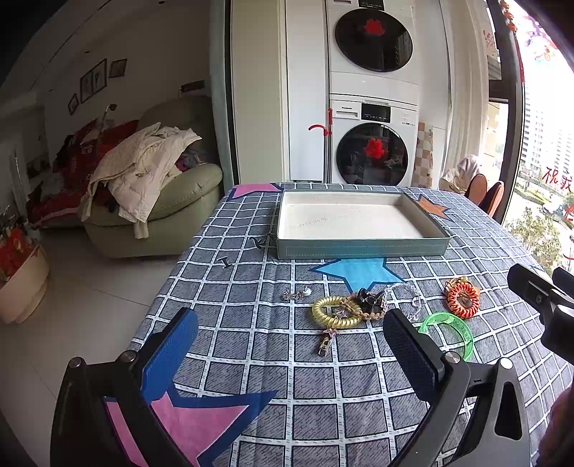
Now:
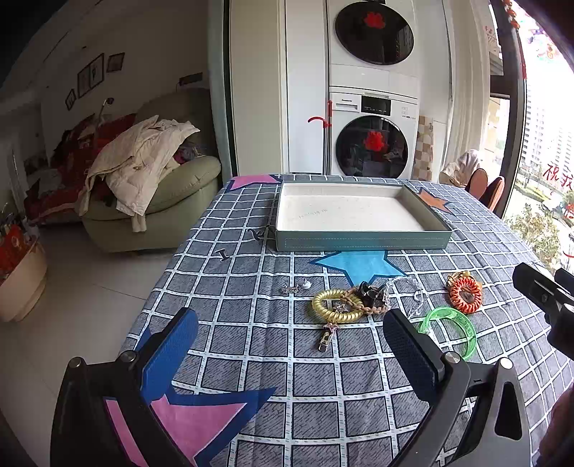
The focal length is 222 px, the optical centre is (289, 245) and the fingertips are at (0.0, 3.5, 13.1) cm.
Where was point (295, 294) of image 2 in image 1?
[296, 301]
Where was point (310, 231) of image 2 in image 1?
[311, 240]
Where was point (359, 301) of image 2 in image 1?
[358, 307]
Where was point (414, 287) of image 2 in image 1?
[412, 293]
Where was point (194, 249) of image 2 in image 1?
[197, 256]
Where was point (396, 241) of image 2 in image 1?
[395, 248]
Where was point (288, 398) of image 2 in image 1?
[288, 401]
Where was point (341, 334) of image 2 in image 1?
[340, 339]
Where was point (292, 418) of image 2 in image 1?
[293, 420]
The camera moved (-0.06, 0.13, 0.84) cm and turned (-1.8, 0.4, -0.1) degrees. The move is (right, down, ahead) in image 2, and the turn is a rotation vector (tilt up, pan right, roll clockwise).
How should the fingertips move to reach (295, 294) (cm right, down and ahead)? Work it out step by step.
In image 1: (296, 301)
Lens distortion: small
Corrected for the turn = (296, 301) rotated by (1.8, -0.4, 0.1) degrees = (294, 294)
Disparity in x = 294 - 295 = -1 px, too small to triangulate
Estimated depth ≈ 25.6 cm
Right of the camera = (x - centre x) * depth / focal length = (295 - 289) * 25.6 / 222 = 0.7 cm
Down from the camera = (y - centre y) * depth / focal length = (294 - 245) * 25.6 / 222 = 5.7 cm
From the fingertips = (right, down, depth) - fingertips = (0.7, 5.7, 25.6) - (0.0, 3.5, 13.1) = (0.7, 2.2, 12.5) cm
Would the fingertips close on that exact spot? no
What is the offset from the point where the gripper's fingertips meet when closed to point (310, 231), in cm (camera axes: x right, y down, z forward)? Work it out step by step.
In image 1: (311, 240)
Lens distortion: small
Corrected for the turn = (311, 240) rotated by (1.8, -0.4, 0.1) degrees = (309, 233)
Disparity in y = 233 - 231 = 2 px, too small to triangulate
Estimated depth ≈ 29.9 cm
Right of the camera = (x - centre x) * depth / focal length = (310 - 289) * 29.9 / 222 = 2.8 cm
Down from the camera = (y - centre y) * depth / focal length = (231 - 245) * 29.9 / 222 = -1.9 cm
From the fingertips = (right, down, depth) - fingertips = (2.8, -1.9, 29.9) - (0.0, 3.5, 13.1) = (2.8, -5.4, 16.8) cm
Would the fingertips close on that exact spot? no
